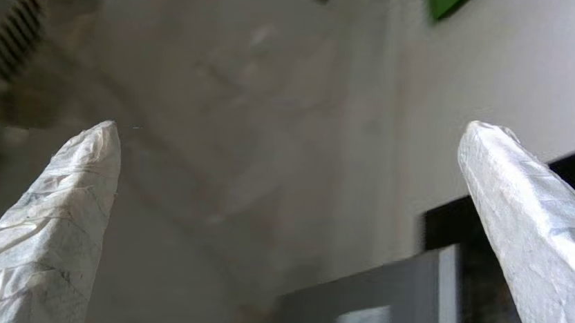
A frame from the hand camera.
**Question:** Tell me how far it is between pixel <199, 255> and pixel <235, 298>. Give it in metres.
**Answer:** 0.098

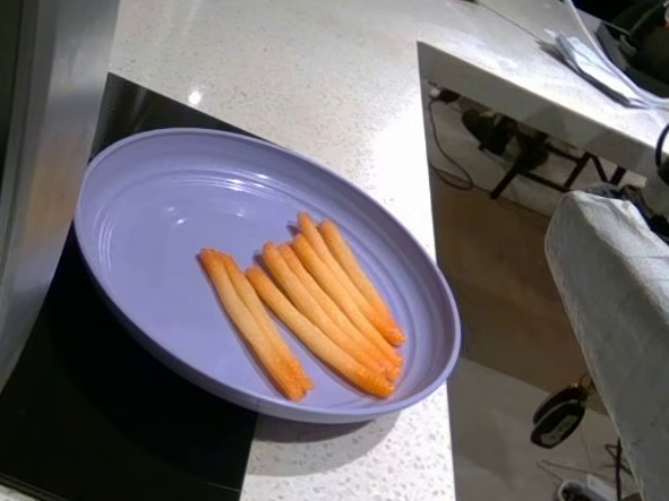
**Question:** Tell me how far it is between pixel <456, 193> and pixel <534, 210>. Give it in metres.
**Answer:** 0.306

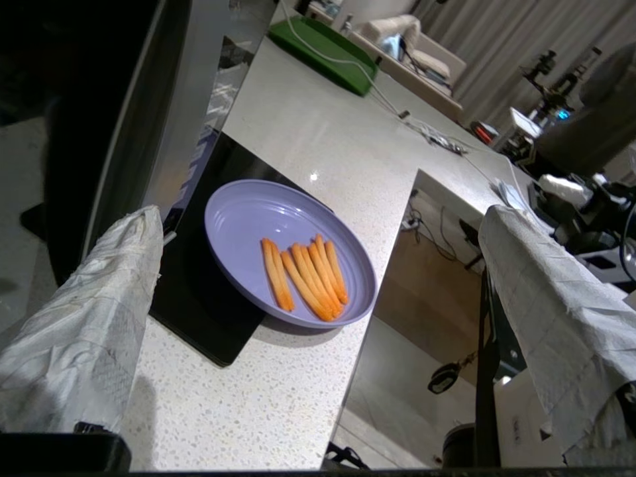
**Question:** Tell me how far it is between pixel <470, 307> and pixel <619, 199>. Give it in metres.
**Answer:** 1.573

